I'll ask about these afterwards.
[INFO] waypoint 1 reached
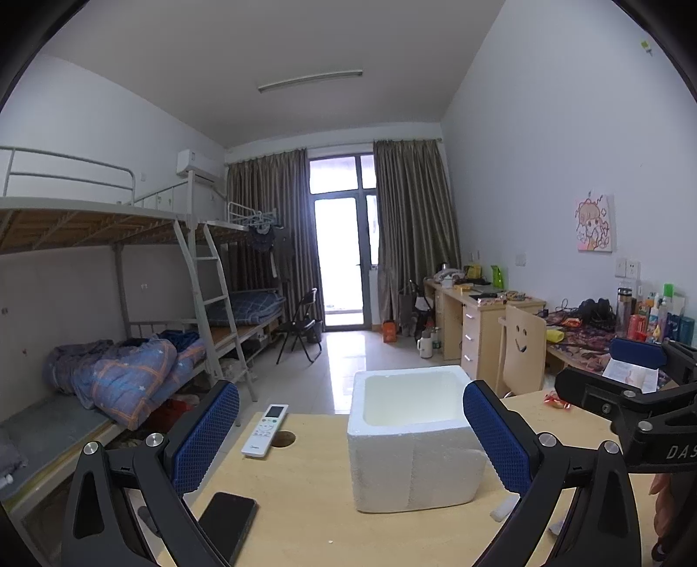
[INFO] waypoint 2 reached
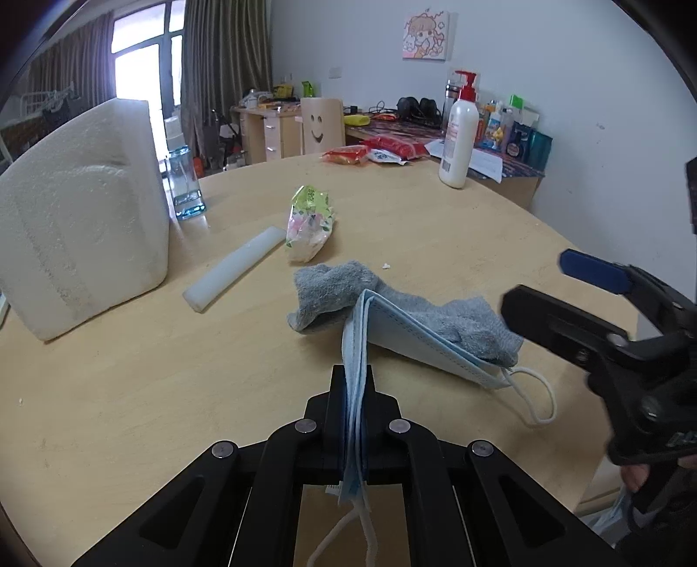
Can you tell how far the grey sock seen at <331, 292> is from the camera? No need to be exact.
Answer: Maybe 0.1 meters.
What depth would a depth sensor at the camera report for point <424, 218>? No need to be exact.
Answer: That's 0.3 meters.
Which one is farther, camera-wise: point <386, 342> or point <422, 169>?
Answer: Point <422, 169> is farther.
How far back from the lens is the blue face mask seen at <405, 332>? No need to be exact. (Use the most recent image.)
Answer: I'd say 0.1 meters.
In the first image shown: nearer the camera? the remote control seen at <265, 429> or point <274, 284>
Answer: The remote control seen at <265, 429> is nearer the lens.
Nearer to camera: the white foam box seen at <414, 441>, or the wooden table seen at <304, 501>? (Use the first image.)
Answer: The white foam box is the nearer one.
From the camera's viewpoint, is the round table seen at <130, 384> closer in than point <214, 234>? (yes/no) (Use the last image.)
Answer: yes
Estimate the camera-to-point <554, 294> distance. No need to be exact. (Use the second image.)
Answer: I'd say 0.2 meters.
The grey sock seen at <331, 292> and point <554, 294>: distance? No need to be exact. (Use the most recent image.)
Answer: It's about 0.2 meters.
